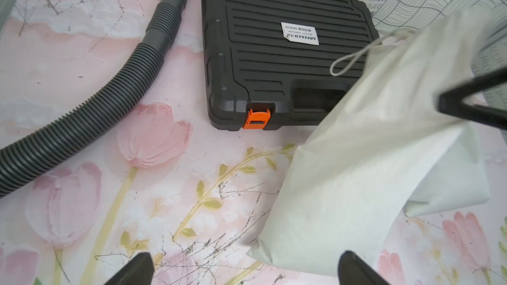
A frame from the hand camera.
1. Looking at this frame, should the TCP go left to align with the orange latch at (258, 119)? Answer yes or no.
no
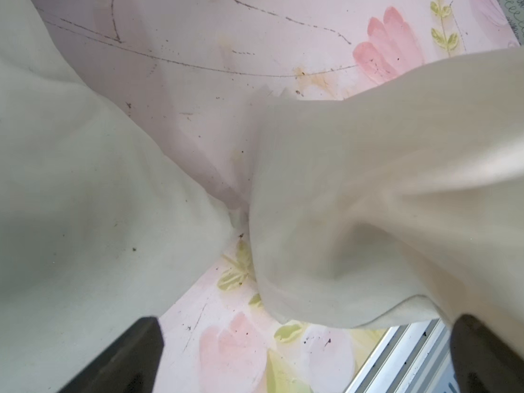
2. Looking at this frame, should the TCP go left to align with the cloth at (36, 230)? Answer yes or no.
yes
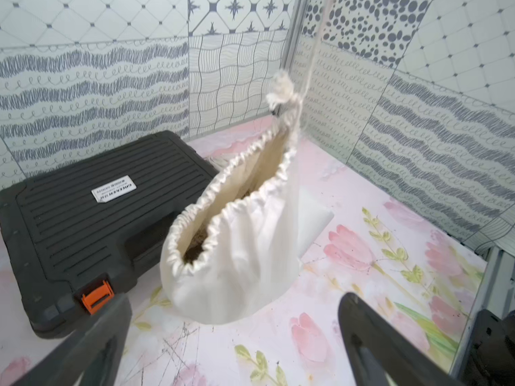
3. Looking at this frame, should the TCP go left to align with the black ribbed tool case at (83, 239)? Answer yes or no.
yes
